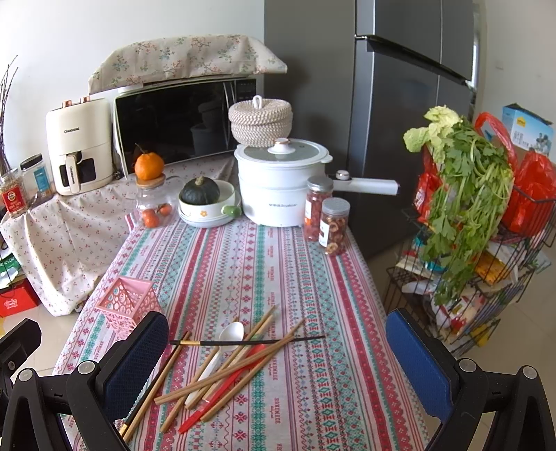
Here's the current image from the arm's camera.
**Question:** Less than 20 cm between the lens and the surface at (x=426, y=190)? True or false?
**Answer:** false

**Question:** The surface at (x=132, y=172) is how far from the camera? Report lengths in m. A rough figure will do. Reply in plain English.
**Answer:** The camera sees the surface at (x=132, y=172) at a depth of 0.67 m.

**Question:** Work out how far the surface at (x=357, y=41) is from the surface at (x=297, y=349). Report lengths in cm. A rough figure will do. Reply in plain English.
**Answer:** The distance separating the surface at (x=357, y=41) and the surface at (x=297, y=349) is roughly 77 cm.

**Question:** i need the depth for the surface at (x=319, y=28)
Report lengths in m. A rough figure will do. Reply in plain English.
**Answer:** The surface at (x=319, y=28) lies at roughly 0.64 m from the camera.

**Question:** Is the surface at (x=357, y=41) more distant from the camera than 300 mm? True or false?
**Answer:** true

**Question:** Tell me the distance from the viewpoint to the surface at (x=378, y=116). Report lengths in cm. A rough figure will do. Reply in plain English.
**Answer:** The distance between the lens and the surface at (x=378, y=116) is 65 cm.

